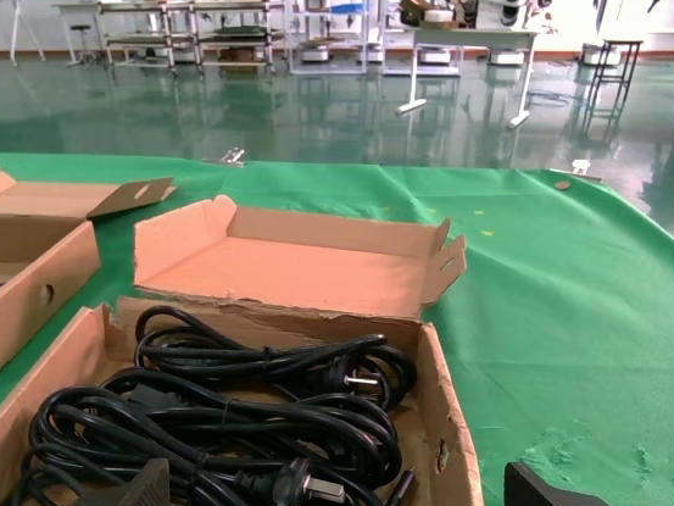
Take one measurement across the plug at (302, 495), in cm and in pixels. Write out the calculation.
Physical size ≈ 5.5 cm
Edges: (238, 492), (344, 498)
Apparent size = √((344 - 238)² + (498 - 492)²) = 106 px
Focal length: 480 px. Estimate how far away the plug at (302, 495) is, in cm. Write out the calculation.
Distance from the camera = focal length · physical size / apparent size = 480 · 5.5 / 106 = 24.9 cm
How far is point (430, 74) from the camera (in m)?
4.822
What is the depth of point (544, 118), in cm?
372.5
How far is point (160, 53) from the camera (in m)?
5.505
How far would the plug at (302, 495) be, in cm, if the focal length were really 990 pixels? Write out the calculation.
Distance from the camera = focal length · physical size / apparent size = 990 · 5.5 / 106 = 51.4 cm
